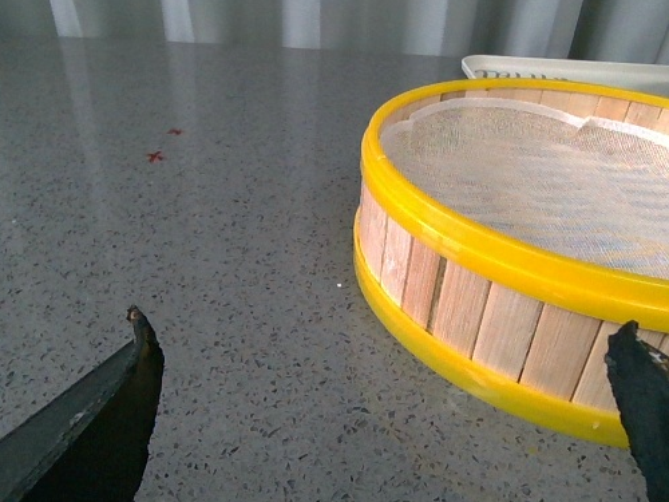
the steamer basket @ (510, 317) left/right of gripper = right
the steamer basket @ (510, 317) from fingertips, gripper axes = 2.0 inches right, 1.7 inches down, 2.6 inches forward
